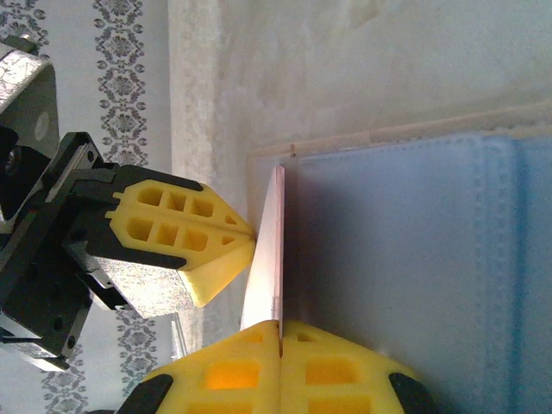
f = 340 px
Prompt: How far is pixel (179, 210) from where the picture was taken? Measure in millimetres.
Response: 164 millimetres

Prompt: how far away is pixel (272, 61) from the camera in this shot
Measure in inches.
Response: 5.7 inches

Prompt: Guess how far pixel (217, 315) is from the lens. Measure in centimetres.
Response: 27.4 centimetres

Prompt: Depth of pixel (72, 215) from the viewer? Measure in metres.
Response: 0.144 metres

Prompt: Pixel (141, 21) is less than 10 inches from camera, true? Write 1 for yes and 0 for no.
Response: 0

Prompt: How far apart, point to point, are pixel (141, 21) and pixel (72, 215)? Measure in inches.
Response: 20.2 inches

